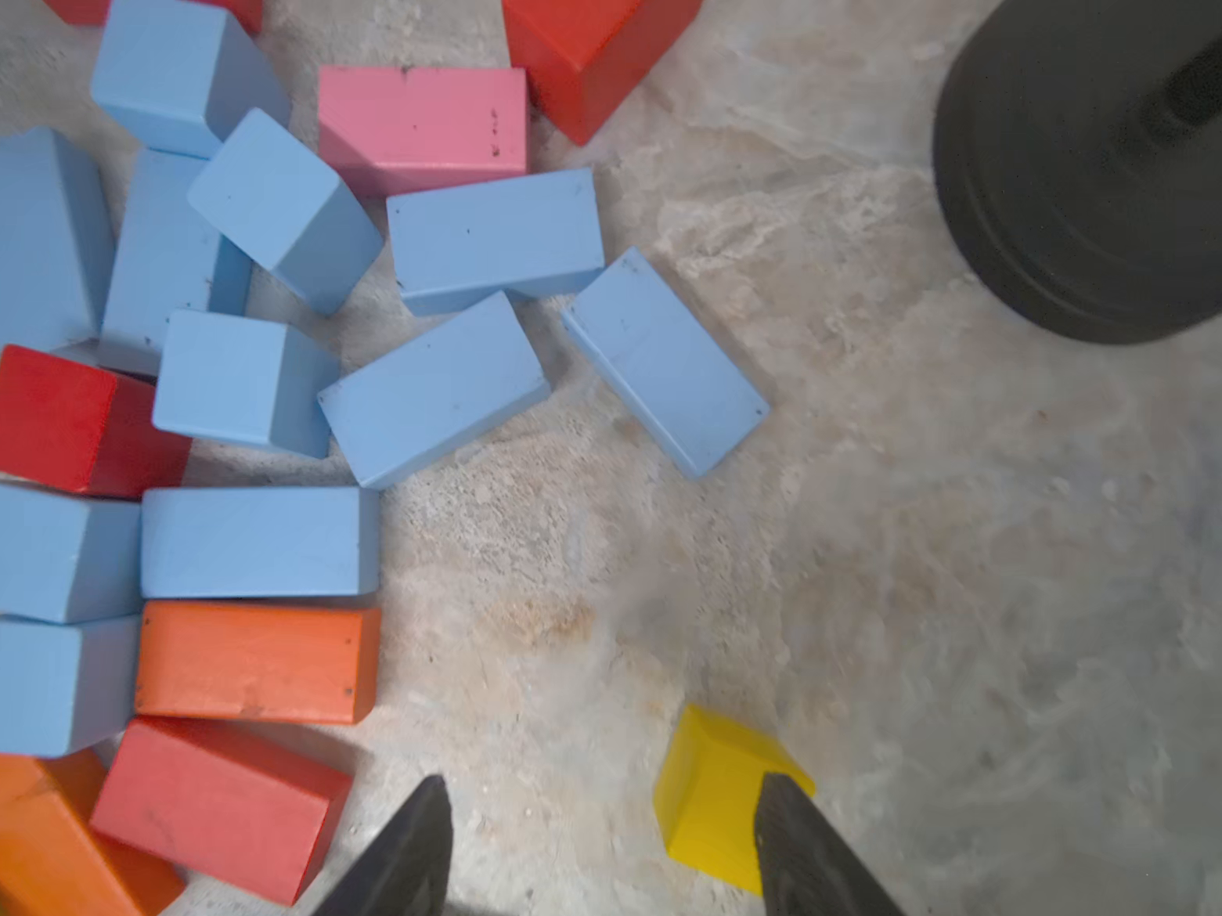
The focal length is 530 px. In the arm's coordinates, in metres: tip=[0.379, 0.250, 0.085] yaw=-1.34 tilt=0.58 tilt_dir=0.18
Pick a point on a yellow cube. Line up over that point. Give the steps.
Yellow cube: pixel (721, 798)
Going straight down, the gripper lands at: (599, 699)
Error right in the image ≈ 0.031 m
Error up in the image ≈ -0.016 m
Image right, in the arm's axes = (cos(yaw), sin(yaw)) = (cos(-1.34), sin(-1.34)) = (0.229, -0.973)
Image up, in the arm's axes = (-sin(yaw), cos(yaw)) = (0.973, 0.229)
Move = error right × image right + error up × image up = 0.031 × (0.229, -0.973) + (-0.016) × (0.973, 0.229) = (-0.008, -0.034) m
New position = tip + move = (0.379, 0.250) + (-0.008, -0.034) = (0.371, 0.216) m
Distance to move = √((-0.008)² + (-0.034)²) = 0.035 m
Lined up before moving (within 0.02 m)? 0.035 ≥ 0.02, so no
